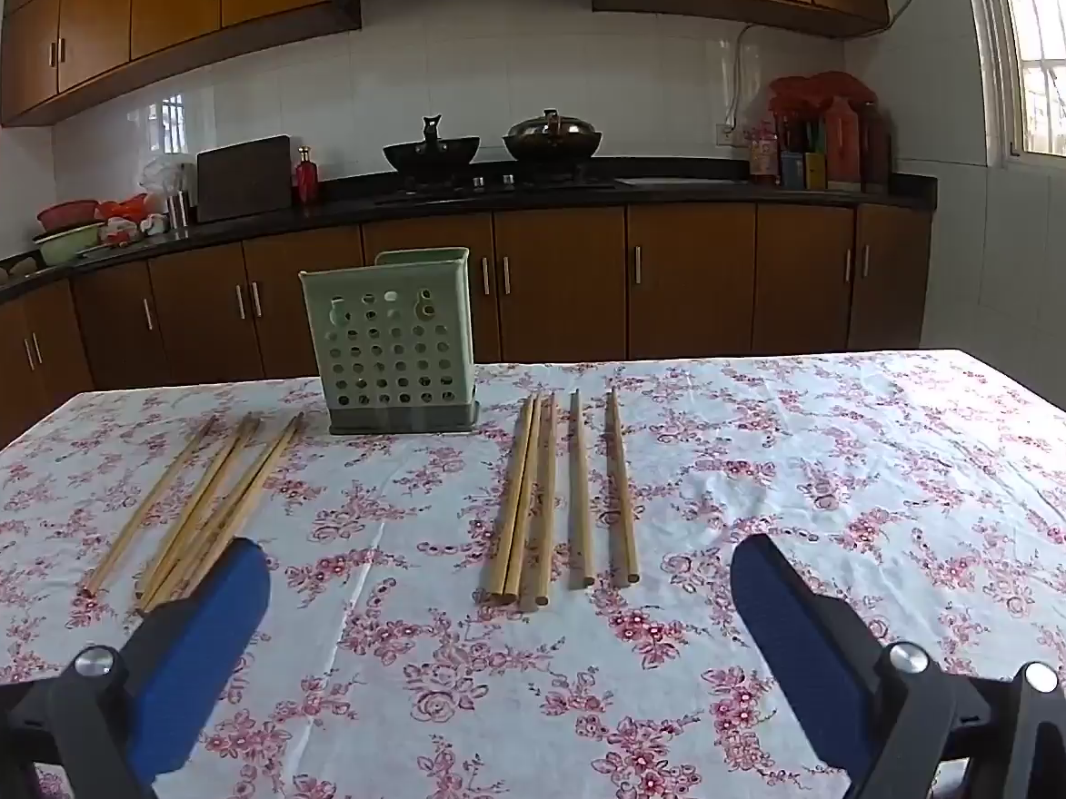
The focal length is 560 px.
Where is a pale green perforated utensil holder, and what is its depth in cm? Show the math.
Location: (391, 327)
Endpoints: (314, 347), (471, 338)
Size in pixels = sqrt((471 - 314)**2 + (347 - 338)**2) = 157 px
Physical size ~ 13.1 cm
Depth = focal length * physical size / size in pixels = 560 * 13.1 / 157 = 46.7 cm
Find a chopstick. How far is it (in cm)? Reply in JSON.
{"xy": [138, 516], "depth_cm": 35.2}
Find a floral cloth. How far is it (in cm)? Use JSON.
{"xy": [405, 753], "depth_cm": 19.2}
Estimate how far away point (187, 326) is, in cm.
162.0
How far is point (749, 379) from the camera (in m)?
0.540
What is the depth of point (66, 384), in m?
1.537
